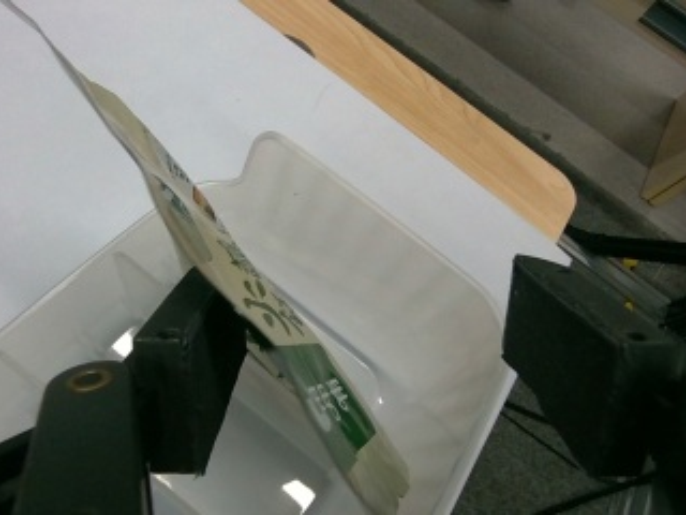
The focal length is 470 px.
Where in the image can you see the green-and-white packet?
(249, 290)

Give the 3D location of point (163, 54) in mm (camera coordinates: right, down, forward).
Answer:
(-115, -130, 296)

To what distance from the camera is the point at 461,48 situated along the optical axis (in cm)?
141.0

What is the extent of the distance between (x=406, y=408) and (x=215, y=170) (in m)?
0.17

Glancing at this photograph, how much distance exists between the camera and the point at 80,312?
0.18 metres

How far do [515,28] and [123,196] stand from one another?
64.10 inches

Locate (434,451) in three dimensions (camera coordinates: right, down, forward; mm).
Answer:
(34, 74, 177)

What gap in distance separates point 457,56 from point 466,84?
11.3 cm

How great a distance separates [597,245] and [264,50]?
1080 millimetres

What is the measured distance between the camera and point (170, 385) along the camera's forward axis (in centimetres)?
6.8

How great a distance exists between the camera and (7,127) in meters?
0.24

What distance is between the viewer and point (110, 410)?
60 millimetres

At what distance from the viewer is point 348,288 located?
20.8 cm

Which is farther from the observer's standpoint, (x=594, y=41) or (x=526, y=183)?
(x=594, y=41)

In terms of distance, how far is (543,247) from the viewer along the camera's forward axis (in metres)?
0.31

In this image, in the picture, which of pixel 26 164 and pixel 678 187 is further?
pixel 678 187

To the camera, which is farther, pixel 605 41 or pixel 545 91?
pixel 605 41

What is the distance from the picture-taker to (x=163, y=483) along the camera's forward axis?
0.19 metres
